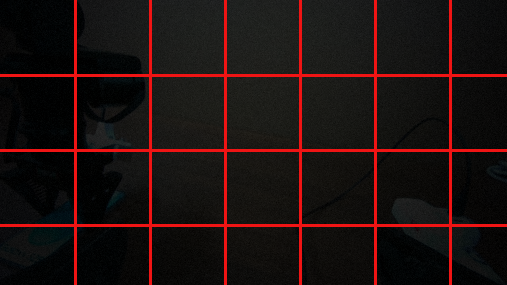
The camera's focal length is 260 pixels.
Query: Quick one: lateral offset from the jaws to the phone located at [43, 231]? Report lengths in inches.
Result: Roughly 10.0 in to the left.
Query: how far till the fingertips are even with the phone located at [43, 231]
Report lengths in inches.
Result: I'd say 6.5 in.
